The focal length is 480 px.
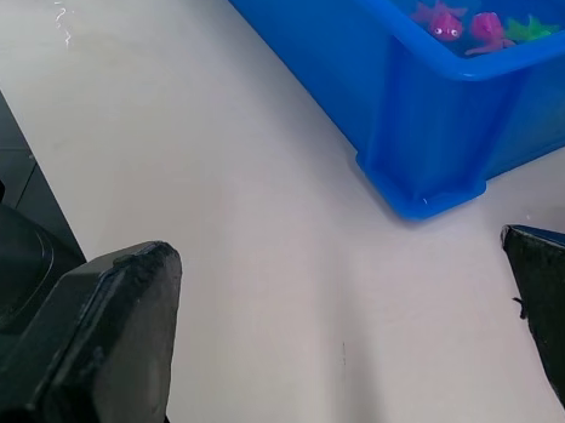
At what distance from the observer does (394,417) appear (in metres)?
0.169

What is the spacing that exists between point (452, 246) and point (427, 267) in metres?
0.017

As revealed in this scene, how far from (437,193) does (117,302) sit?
0.184 meters

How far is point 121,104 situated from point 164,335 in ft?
0.754

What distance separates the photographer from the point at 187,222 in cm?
22.9

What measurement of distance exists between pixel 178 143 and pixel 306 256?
10.1 cm

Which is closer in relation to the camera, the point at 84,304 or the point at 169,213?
the point at 84,304

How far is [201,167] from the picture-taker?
25.1 cm

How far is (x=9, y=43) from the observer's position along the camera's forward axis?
32.8 cm

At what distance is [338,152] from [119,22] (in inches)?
7.77

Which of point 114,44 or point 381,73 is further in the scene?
point 114,44

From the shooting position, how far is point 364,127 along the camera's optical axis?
0.238 meters

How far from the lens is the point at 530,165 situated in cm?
24.7

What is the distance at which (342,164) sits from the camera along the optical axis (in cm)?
25.0

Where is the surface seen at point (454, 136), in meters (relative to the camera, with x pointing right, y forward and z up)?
(0.070, 0.191, 0.031)

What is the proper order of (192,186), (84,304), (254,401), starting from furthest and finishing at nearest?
1. (192,186)
2. (254,401)
3. (84,304)

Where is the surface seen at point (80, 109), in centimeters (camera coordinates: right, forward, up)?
(-11.7, 28.3, 5.9)

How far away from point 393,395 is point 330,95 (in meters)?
0.159

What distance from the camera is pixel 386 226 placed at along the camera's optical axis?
224 mm

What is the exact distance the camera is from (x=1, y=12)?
1.156ft

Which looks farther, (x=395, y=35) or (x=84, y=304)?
(x=395, y=35)

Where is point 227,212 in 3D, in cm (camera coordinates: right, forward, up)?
(-2.6, 23.2, -0.1)

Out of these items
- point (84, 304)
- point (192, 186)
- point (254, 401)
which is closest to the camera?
point (84, 304)
